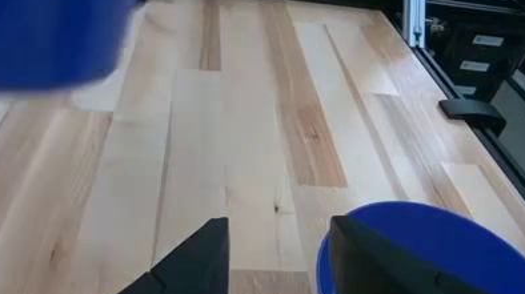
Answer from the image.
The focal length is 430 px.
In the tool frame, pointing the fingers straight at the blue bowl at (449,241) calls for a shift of 4 in right and 3 in down.
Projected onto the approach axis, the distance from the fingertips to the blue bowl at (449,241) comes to 5 in.
